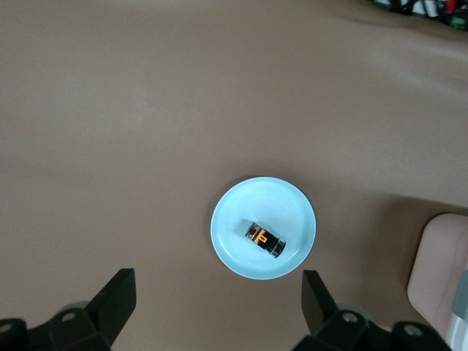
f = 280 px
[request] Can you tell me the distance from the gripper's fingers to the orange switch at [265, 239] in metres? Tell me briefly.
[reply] Around 0.324 m, I'd say.
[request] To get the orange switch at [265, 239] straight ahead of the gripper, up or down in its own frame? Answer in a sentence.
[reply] The gripper should go down.
